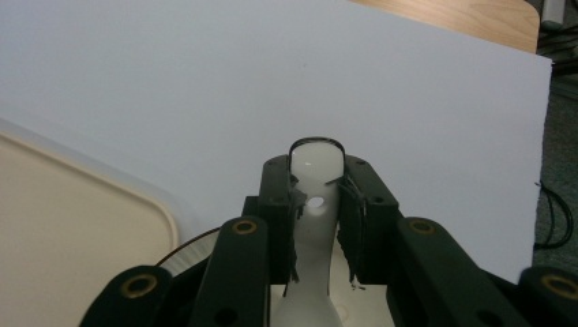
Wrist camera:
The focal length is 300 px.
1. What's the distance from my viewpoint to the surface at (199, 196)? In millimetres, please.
210 millimetres.
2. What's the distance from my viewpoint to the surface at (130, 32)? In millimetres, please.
267 millimetres.
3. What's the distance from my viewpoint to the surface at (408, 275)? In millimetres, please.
66 millimetres.
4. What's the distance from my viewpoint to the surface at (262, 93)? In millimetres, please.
244 millimetres.
